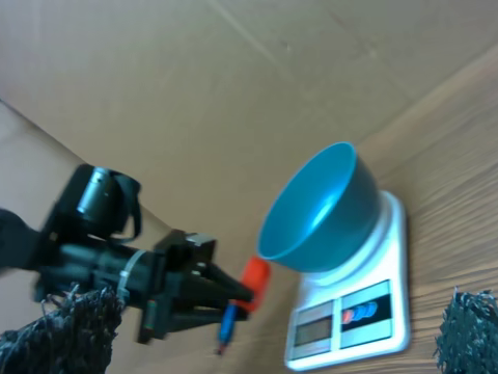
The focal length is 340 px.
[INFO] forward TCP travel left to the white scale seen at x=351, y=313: 18.1 cm
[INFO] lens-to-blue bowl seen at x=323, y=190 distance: 46.0 cm
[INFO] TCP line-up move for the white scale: 6.5 cm right, 18.4 cm down
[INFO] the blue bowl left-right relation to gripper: right
